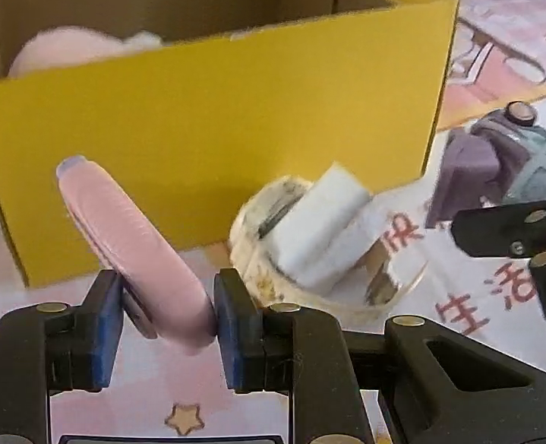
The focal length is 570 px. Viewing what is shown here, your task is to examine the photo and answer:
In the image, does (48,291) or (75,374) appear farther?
(48,291)

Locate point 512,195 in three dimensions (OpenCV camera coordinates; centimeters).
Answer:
(8.8, -0.7, 19.4)

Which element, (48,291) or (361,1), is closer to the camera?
(48,291)

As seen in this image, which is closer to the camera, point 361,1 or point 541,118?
point 361,1

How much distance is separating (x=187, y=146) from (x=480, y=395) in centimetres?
19.6

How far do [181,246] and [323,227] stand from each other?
0.280 ft

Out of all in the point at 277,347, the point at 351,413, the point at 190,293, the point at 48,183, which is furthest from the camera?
the point at 48,183

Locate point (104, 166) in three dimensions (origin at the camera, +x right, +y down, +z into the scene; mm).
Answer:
(-73, -23, 237)

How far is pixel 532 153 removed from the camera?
0.651ft

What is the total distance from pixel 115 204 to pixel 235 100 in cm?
10.7

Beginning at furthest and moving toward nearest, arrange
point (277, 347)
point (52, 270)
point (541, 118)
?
1. point (541, 118)
2. point (52, 270)
3. point (277, 347)

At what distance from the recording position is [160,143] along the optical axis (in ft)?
0.794

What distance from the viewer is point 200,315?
0.138 m

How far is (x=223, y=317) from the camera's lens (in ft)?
0.393

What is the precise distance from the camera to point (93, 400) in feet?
0.757

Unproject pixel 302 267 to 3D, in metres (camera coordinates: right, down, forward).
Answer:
(0.013, 0.020, 0.248)

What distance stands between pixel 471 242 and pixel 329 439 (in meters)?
0.150

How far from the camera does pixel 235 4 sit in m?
0.437

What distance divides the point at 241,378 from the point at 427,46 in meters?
0.227

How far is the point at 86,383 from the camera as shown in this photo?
0.093 meters

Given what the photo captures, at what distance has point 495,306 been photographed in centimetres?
27.8

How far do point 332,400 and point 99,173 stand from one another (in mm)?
110

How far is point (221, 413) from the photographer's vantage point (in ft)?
0.763
